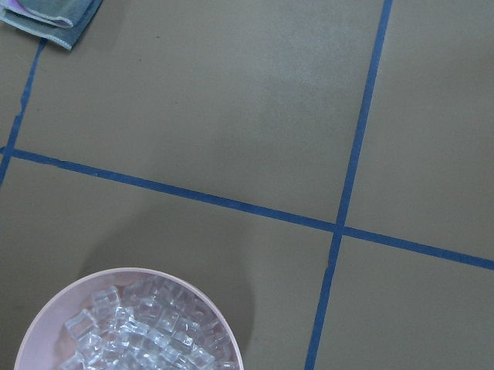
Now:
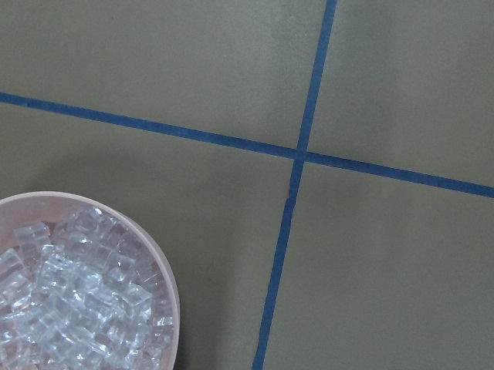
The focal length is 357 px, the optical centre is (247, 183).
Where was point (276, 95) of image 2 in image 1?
[318, 176]
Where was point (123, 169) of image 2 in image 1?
[181, 235]
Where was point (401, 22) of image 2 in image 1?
[427, 117]
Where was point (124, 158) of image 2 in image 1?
[182, 226]
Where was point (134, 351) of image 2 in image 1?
out of view
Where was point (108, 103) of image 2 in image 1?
[170, 177]
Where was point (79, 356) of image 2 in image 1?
out of view
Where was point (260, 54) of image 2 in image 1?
[305, 139]
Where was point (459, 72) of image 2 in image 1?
[476, 162]
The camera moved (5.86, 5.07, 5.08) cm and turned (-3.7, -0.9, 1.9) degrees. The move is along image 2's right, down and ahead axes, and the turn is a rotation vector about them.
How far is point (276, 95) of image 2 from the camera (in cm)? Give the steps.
Match in image 1: (318, 176)
Lens distortion: small
Without the rotation = (318, 176) rotated by (3.7, 0.9, -1.9) degrees = (323, 150)
Disparity in y = 150 − 95 = 55 px
Pixels from centre = 150 − 183 = -33 px
Depth = (focal length × move down − pixels from centre × move ahead) ÷ disparity = (357 × 5.07 − (-33) × 5.08) ÷ 55 = (1809.99 − (-167.64)) ÷ 55 = 1977.63 ÷ 55 = 36.0 cm
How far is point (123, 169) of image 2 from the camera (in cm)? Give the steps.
Match in image 1: (181, 235)
Lens distortion: small
Without the rotation = (181, 235) rotated by (3.7, 0.9, -1.9) degrees = (189, 214)
Disparity in x = 189 − 123 = 66 px
Pixels from centre = 189 − 247 = -58 px
Depth = (focal length × move right − pixels from centre × move ahead) ÷ disparity = (357 × 5.86 − (-58) × 5.08) ÷ 66 = (2092.02 − (-294.64)) ÷ 66 = 2386.66 ÷ 66 = 36.2 cm
